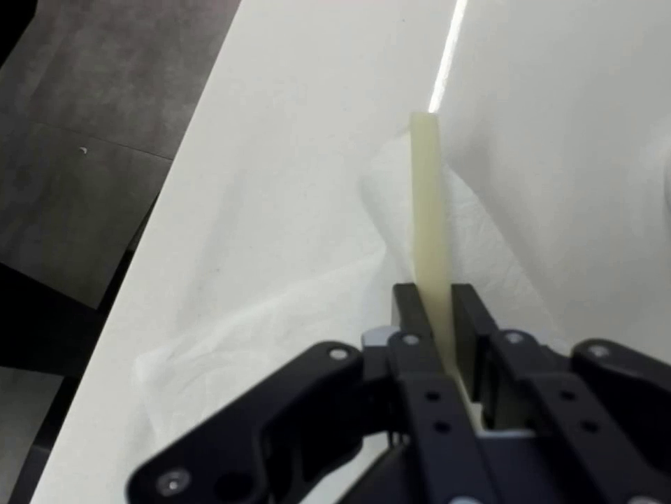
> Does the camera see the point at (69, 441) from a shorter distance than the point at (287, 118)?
yep
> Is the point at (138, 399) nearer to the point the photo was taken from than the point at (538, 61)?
yep
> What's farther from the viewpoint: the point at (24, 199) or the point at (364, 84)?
The more distant is the point at (24, 199).
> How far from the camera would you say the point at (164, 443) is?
Approximately 192 mm.
